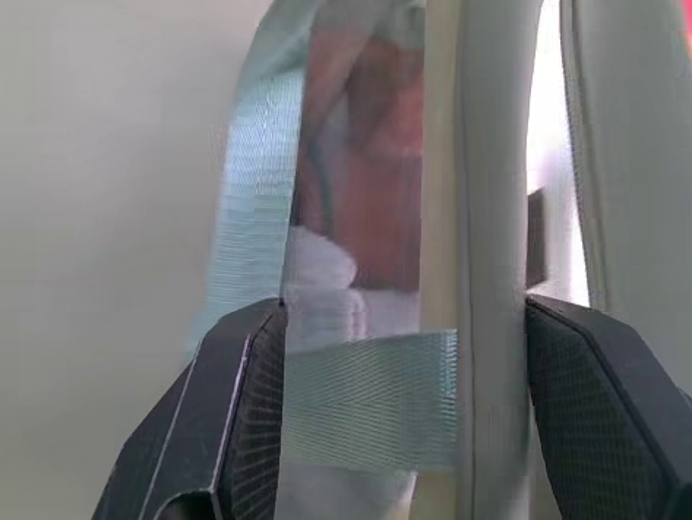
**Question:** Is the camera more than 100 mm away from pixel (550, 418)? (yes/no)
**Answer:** No.

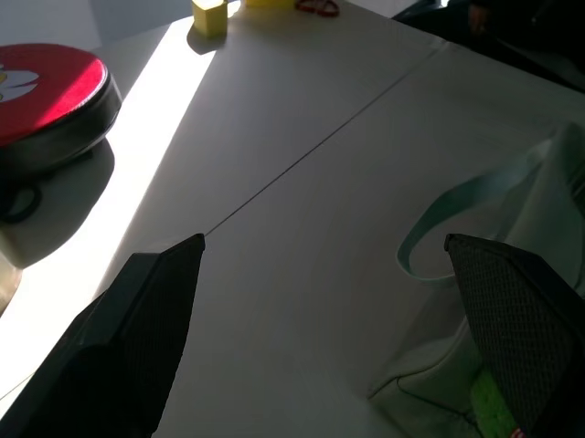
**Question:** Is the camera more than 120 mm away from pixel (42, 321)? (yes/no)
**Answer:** Yes.

